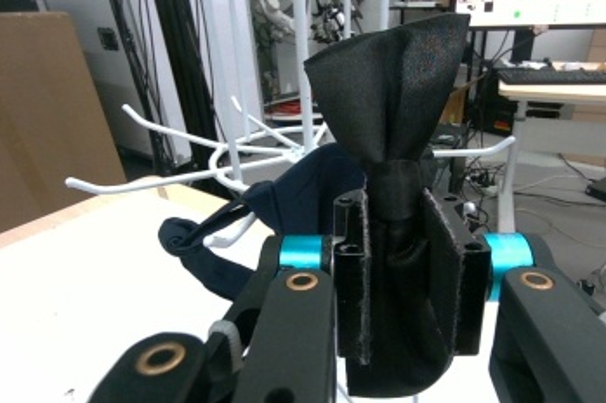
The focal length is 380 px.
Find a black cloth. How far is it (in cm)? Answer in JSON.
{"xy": [382, 75], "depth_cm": 9.1}
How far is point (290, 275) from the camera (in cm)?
7.0
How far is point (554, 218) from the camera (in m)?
1.741
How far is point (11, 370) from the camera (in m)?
0.328
